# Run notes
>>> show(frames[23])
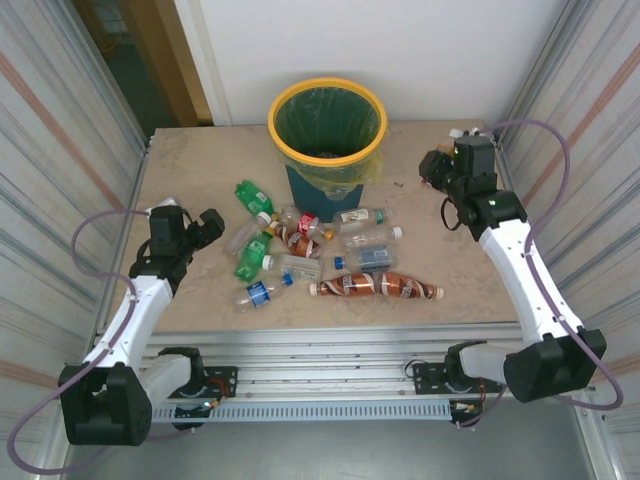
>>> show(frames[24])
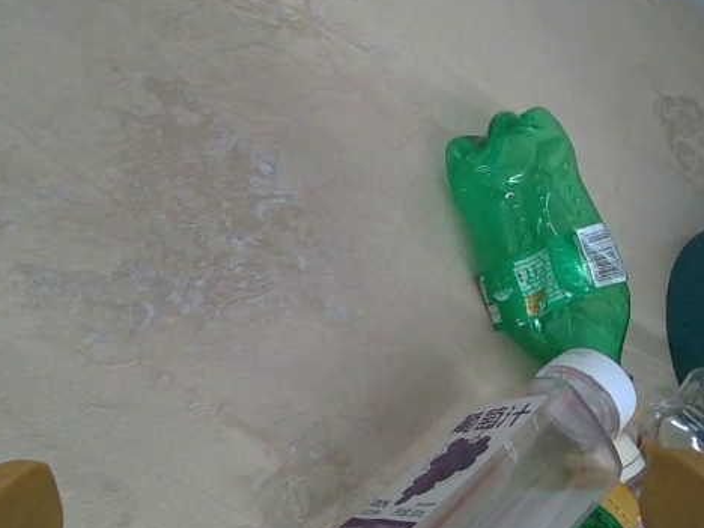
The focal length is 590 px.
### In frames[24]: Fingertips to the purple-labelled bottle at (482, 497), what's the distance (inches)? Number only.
4.9

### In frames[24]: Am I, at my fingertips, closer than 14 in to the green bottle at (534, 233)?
yes

